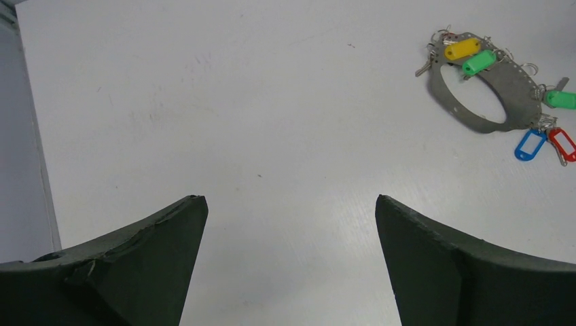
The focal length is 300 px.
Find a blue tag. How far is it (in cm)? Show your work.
Location: (534, 138)
Opposite edges: (519, 160), (539, 131)
Size in the image = √((539 - 519)² + (160 - 131)²) = 35 px
Actual size ≈ 4.7 cm
Distance = focal length · actual size / size in the image = 300 · 4.7 / 35 = 40.3 cm
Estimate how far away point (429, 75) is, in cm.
41.0
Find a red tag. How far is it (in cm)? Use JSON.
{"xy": [558, 137], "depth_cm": 37.5}
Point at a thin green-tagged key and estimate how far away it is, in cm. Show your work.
Location: (483, 60)
Opposite edges: (464, 71), (493, 53)
Size in the image = √((493 - 464)² + (71 - 53)²) = 34 px
Actual size ≈ 4.5 cm
Distance = focal length · actual size / size in the image = 300 · 4.5 / 34 = 39.7 cm
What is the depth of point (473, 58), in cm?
39.8
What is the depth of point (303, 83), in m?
0.428
